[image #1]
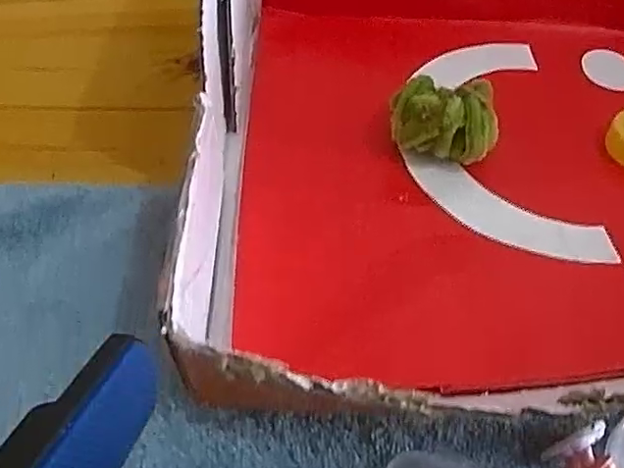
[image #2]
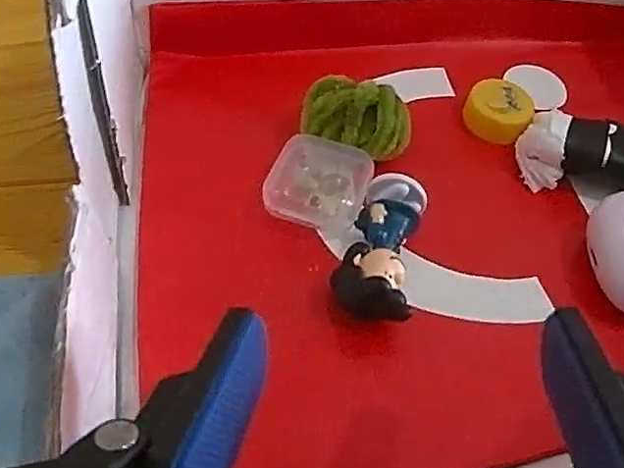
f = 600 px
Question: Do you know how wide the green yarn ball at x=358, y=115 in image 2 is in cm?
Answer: 2.5 cm

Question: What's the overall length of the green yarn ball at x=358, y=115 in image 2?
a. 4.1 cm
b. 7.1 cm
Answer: a

